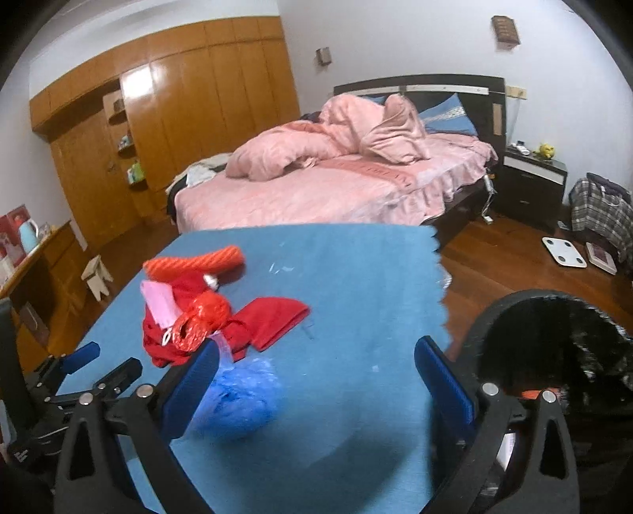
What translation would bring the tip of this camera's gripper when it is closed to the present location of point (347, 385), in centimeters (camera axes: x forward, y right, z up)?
(7.4, 2.7, -6.9)

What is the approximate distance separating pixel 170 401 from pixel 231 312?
0.754 feet

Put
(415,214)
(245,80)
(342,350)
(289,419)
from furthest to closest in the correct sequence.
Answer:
(245,80), (415,214), (342,350), (289,419)

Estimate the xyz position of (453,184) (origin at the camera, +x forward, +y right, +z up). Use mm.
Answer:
(1030, 685, 433)

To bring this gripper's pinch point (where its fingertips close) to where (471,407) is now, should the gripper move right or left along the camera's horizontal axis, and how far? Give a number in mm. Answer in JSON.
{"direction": "right", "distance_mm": 47}

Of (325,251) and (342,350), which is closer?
(342,350)

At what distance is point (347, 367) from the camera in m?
0.22

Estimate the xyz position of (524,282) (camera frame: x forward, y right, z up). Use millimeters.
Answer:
(862, 1014, -58)

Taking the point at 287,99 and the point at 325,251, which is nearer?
the point at 325,251

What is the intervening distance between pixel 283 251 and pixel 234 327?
18.4 centimetres

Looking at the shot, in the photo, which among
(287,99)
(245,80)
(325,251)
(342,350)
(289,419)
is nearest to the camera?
(289,419)

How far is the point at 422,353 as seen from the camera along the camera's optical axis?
0.314 feet

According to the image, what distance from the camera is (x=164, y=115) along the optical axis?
6.717 feet

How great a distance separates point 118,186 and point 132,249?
44.08 inches

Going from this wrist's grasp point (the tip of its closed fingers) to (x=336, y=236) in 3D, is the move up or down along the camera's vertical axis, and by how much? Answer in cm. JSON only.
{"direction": "up", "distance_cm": 9.4}

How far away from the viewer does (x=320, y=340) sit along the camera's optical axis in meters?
0.25

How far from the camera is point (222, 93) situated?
236.0 cm

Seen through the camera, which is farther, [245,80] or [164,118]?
[245,80]

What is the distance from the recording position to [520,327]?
212mm

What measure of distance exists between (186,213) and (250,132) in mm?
2523

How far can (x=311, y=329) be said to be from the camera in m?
0.26

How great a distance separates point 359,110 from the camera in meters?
1.05

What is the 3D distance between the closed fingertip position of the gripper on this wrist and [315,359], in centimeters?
11.6

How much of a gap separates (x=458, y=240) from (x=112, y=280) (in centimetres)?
267.7

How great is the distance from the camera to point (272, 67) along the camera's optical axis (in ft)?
8.29

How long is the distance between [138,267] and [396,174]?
84.65 inches

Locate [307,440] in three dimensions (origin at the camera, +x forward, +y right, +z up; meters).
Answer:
(0.165, -0.007, -0.140)
